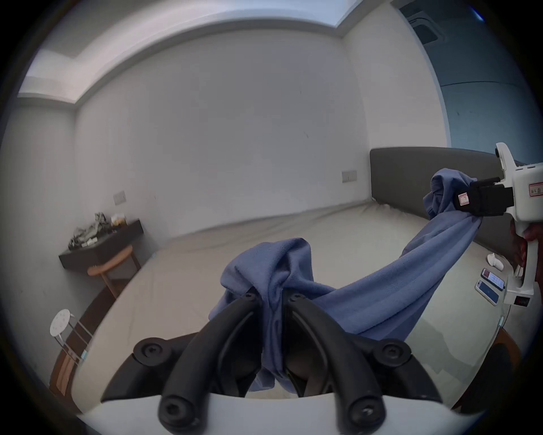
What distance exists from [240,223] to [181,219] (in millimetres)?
529

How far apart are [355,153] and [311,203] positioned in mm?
664

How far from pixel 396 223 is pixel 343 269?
24.69 inches

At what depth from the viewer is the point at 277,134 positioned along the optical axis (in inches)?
46.30

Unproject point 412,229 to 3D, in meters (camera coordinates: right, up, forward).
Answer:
(0.886, -0.071, 0.756)

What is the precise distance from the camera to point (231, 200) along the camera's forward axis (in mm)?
1278

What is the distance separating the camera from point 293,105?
44.01 inches

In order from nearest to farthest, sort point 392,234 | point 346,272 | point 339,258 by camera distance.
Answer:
point 346,272, point 339,258, point 392,234

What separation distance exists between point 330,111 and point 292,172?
0.690 m

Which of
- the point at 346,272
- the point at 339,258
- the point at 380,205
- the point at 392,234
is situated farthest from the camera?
the point at 380,205

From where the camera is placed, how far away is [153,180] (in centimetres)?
111.1

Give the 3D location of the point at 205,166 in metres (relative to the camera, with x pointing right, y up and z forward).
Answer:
(-0.524, 0.408, 1.163)

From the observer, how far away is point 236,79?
0.971 m

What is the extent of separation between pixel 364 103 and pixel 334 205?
110.6 centimetres

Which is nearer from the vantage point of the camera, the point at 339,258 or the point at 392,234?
the point at 339,258

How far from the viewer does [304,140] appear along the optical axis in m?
1.222

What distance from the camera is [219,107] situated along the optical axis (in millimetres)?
1034

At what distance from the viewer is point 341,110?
1180 millimetres

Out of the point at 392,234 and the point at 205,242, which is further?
the point at 205,242

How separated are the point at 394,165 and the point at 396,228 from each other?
1.929ft

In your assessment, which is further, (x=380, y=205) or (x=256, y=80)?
(x=380, y=205)

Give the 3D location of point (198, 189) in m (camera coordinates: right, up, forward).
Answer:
(-0.595, 0.235, 1.207)

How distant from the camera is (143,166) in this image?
1.055 m
